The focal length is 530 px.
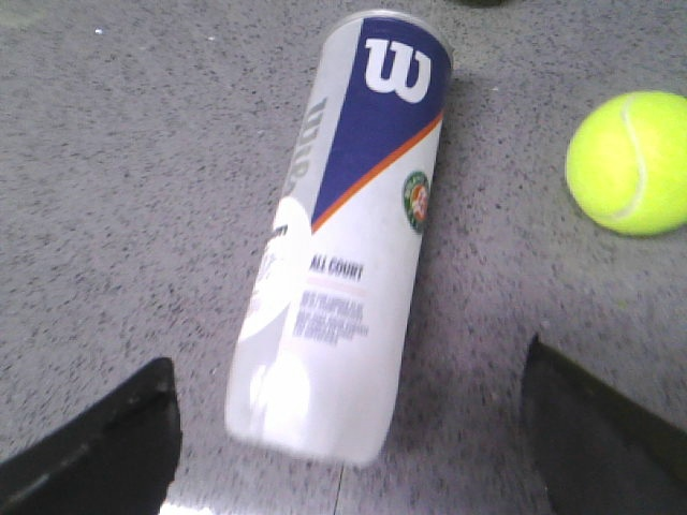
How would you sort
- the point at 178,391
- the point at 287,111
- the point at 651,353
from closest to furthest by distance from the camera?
the point at 651,353, the point at 178,391, the point at 287,111

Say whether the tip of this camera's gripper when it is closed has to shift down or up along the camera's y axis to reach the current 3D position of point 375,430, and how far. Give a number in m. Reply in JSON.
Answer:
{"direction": "down", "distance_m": 0.044}

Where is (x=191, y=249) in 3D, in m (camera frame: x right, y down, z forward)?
(-0.089, 0.003, 0.318)

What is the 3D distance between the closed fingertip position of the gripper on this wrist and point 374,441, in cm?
11.2

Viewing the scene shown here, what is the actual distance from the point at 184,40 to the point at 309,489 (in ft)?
1.032

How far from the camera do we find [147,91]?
1.228 ft

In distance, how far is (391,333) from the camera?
0.744ft

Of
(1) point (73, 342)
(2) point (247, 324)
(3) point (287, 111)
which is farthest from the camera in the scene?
(3) point (287, 111)

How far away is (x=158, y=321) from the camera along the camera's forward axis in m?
0.303

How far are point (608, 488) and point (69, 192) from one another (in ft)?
1.157

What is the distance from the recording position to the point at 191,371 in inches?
11.36

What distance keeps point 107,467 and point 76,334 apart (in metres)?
0.252

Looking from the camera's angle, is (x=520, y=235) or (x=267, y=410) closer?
(x=267, y=410)

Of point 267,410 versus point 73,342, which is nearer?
point 267,410

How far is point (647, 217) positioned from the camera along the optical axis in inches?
9.69

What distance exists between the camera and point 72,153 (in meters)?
0.362

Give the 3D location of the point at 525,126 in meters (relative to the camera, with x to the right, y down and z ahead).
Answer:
(0.110, -0.071, 0.316)

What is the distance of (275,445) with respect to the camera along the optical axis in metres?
0.205

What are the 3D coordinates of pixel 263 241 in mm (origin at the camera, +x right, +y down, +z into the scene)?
(-45, -2, 313)

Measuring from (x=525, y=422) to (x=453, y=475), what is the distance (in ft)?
0.497

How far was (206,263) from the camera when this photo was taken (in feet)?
1.028

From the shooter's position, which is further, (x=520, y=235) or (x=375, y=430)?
(x=520, y=235)

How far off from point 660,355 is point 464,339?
91 millimetres

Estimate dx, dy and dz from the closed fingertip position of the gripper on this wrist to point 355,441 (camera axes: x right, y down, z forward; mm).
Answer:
(3, 46, 95)

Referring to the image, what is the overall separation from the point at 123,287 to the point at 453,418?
20.1 centimetres

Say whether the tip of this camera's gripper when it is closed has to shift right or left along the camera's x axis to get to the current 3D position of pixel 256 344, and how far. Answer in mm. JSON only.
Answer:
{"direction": "left", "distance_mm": 37}

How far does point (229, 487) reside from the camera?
0.262 m
